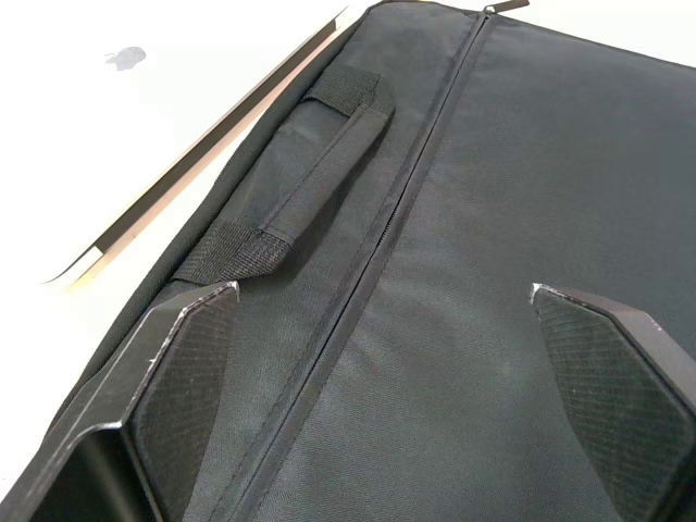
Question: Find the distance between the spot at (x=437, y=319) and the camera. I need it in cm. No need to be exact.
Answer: Approximately 20 centimeters.

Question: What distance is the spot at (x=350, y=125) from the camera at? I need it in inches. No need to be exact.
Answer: Approximately 10 inches.

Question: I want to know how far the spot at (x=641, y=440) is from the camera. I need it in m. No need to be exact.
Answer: Approximately 0.07 meters.

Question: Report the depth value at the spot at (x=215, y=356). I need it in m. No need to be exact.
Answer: Approximately 0.09 meters.

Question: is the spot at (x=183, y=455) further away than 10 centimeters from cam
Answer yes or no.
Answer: No.

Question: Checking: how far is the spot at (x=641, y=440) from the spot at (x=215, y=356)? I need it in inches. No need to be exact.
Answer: Approximately 3 inches.

